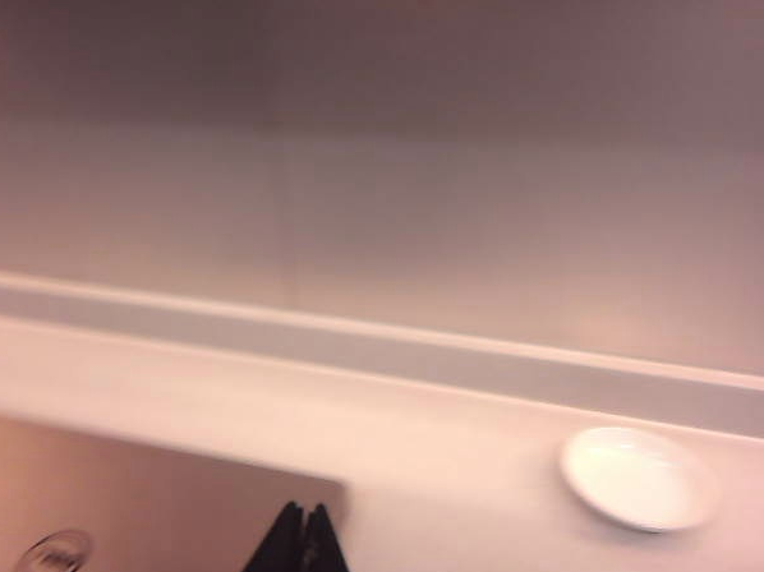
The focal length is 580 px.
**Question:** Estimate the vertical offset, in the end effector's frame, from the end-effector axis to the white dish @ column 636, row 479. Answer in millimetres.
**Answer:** Go 265 millimetres down.

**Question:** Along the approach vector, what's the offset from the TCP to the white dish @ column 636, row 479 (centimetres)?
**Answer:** Estimated 25.1 centimetres.

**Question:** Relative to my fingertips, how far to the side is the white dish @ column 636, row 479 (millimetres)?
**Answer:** Probably 213 millimetres right.

